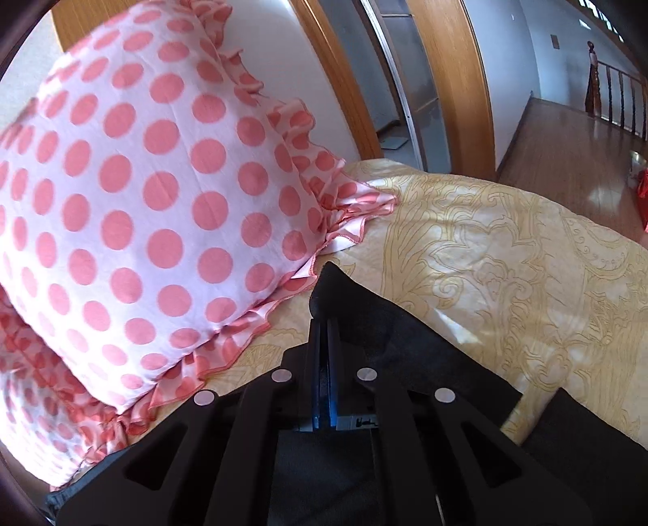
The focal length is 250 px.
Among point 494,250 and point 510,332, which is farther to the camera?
point 494,250

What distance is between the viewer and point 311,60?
333mm

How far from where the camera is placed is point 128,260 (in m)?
0.148

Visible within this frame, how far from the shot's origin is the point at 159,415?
0.626ft

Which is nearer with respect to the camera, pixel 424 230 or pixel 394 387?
pixel 394 387

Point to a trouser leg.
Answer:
(344, 295)

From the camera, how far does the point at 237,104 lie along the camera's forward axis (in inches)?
6.88

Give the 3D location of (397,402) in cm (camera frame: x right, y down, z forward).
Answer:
(2.2, 4.1, 6.3)

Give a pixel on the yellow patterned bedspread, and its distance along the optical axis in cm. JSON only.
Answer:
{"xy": [506, 263], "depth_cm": 16.5}

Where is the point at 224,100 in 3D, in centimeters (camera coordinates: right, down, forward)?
(-8.3, -13.6, 16.6)

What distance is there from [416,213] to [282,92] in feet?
0.932

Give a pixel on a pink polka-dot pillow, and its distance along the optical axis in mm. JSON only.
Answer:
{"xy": [134, 211], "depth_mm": 143}

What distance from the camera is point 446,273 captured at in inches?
7.29

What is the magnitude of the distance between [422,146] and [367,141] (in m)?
0.781

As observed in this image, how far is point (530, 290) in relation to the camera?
142mm

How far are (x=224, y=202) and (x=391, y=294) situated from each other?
0.151 metres

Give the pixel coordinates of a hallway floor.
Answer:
(567, 138)

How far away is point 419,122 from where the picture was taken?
1.011m

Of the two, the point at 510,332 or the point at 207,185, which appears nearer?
the point at 510,332

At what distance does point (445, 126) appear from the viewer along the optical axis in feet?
3.656
